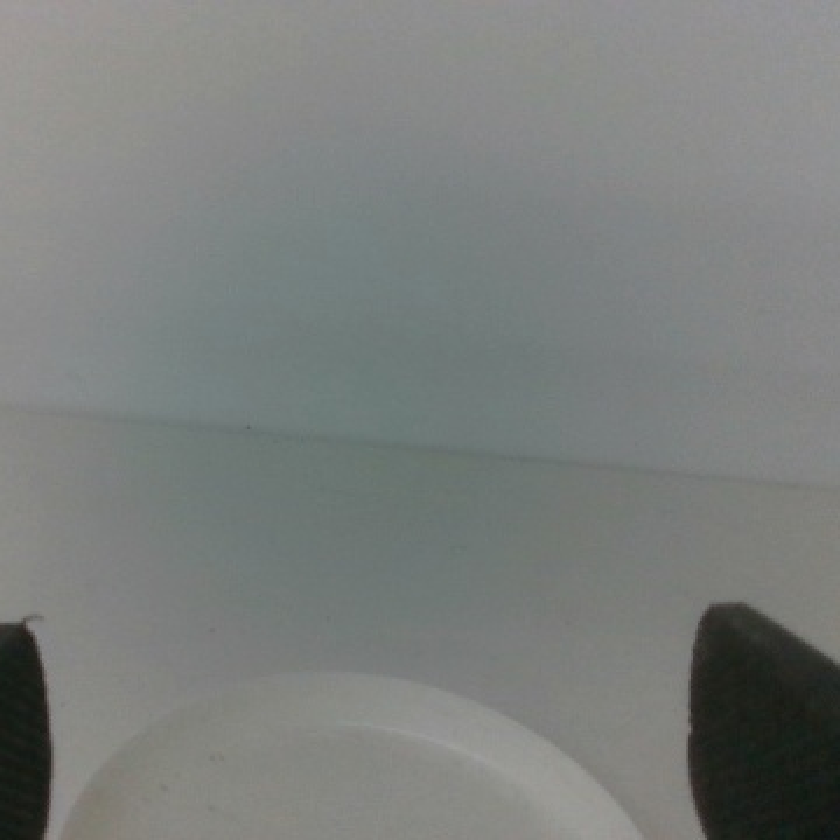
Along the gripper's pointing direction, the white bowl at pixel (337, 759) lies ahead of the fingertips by 22.5 centimeters.
